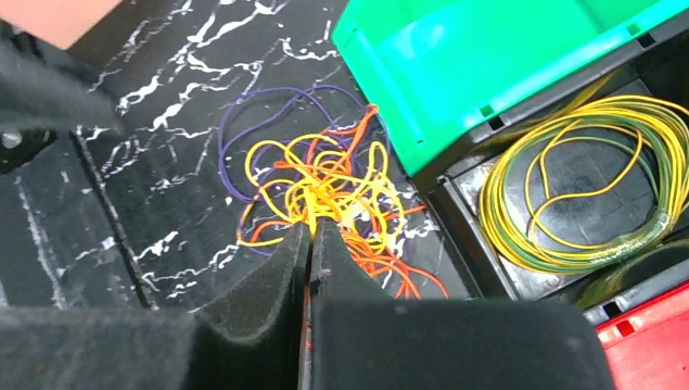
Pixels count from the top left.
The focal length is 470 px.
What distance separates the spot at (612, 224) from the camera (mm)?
314
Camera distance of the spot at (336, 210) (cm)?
35.7
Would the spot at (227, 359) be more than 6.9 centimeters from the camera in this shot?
no
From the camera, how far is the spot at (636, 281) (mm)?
245
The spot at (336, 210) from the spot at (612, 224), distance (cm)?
18.9
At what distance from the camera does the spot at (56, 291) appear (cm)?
40.2
